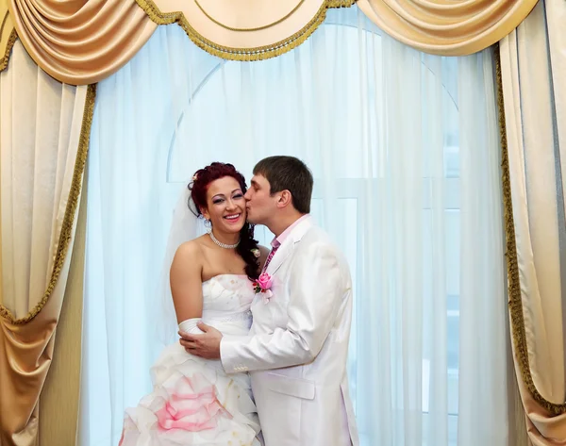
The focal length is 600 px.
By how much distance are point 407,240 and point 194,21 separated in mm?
1575

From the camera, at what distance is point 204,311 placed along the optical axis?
2.55 metres

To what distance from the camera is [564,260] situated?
2.75 meters

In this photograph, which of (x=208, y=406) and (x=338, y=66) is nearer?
(x=208, y=406)

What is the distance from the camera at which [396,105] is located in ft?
9.87

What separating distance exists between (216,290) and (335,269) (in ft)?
1.87

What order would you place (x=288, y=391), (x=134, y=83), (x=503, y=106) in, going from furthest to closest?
(x=134, y=83), (x=503, y=106), (x=288, y=391)

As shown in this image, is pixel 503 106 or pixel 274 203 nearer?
pixel 274 203

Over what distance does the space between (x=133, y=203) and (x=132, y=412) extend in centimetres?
142

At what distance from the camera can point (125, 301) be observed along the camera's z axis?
3381 millimetres

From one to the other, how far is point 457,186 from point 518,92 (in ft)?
1.75

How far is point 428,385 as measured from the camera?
3061mm

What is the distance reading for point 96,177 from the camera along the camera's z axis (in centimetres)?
346

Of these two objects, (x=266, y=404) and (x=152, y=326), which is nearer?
(x=266, y=404)

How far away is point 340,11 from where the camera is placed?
308 cm

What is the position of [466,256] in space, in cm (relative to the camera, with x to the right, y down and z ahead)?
(88, 16, 291)

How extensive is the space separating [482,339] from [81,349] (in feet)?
7.08

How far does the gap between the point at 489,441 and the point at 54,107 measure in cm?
287

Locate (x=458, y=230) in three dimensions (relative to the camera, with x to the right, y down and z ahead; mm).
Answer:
(885, 38, 3041)

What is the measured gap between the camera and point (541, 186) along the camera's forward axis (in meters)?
2.74

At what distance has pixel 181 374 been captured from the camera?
7.72 feet

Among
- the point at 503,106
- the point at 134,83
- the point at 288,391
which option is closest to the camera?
the point at 288,391

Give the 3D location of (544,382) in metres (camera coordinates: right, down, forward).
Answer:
(1.18, 0.72, 2.73)
